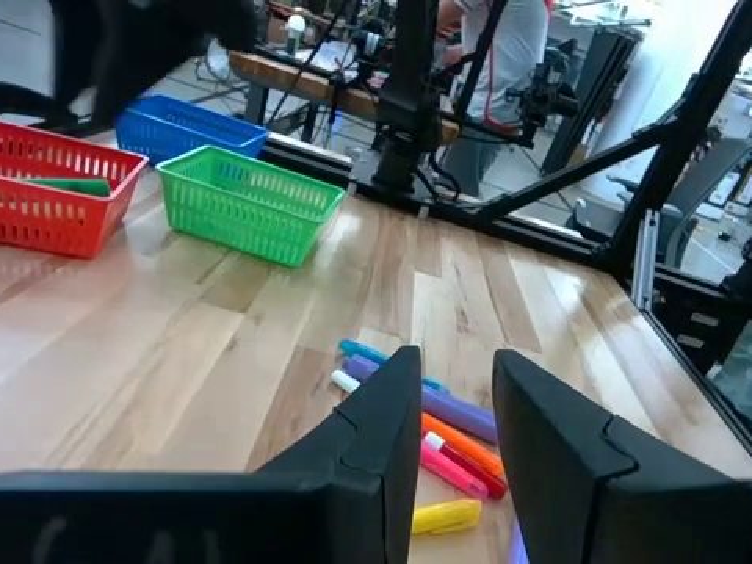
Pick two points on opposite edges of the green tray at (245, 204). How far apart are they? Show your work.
Actual size ~ 14.5 cm
Edges: (162, 177), (321, 228)
Apparent size = sqrt((321 - 162)**2 + (228 - 177)**2) = 167 px
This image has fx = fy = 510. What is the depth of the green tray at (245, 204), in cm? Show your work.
Distance from the camera = focal length * actual size / apparent size = 510 * 14.5 / 167 = 44.3 cm
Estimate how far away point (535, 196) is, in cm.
77.0
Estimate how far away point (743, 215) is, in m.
3.145
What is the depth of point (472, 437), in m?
0.351
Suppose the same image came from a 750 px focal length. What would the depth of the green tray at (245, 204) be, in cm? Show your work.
Distance from the camera = focal length * actual size / apparent size = 750 * 14.5 / 167 = 65.1 cm
